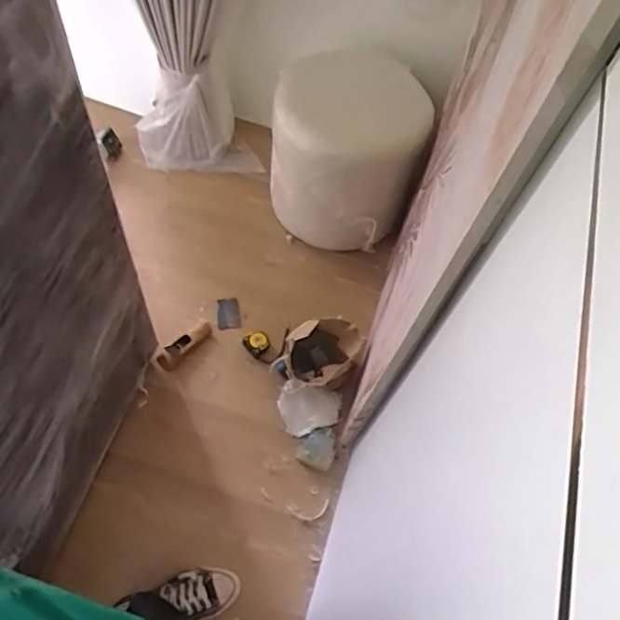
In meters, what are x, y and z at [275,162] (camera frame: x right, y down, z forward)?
(-0.105, -0.442, 1.652)

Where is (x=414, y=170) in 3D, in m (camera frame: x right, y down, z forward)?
(0.284, -0.378, 1.496)

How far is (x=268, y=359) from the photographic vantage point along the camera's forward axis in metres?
1.570

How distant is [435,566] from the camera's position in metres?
0.926

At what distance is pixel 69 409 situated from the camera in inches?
42.52

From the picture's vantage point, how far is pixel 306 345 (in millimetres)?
1539

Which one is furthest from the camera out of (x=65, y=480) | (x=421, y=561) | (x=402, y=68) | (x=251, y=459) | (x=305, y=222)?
(x=305, y=222)

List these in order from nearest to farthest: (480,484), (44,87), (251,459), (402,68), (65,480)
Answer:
(44,87)
(480,484)
(65,480)
(402,68)
(251,459)

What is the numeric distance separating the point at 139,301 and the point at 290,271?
634 millimetres

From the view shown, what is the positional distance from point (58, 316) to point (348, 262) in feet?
3.358

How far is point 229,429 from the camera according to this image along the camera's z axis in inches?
58.19

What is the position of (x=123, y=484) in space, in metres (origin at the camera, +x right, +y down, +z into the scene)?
(-0.476, 0.445, 1.404)

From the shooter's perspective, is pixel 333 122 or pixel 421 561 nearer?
pixel 421 561

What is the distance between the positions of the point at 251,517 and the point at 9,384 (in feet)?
2.444

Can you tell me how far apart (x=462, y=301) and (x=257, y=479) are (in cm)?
88.6

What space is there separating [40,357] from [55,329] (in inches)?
2.06

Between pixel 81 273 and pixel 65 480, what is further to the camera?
pixel 65 480

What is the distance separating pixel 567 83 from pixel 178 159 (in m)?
1.512

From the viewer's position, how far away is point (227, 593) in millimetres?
1249

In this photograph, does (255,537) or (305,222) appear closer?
(255,537)

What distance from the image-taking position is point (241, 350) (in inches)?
61.88

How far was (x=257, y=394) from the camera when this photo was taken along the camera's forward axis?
59.85 inches

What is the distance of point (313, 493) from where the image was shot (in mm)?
1400
